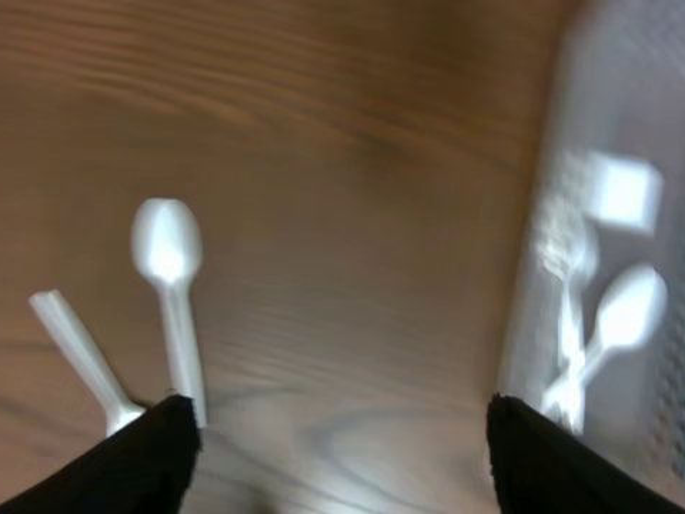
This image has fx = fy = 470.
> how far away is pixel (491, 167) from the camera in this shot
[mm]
336 millimeters
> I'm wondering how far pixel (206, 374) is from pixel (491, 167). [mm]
257 millimeters
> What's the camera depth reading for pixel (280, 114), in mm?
337 millimeters
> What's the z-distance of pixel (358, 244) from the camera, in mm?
337 millimeters
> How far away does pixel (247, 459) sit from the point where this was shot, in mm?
339 millimeters
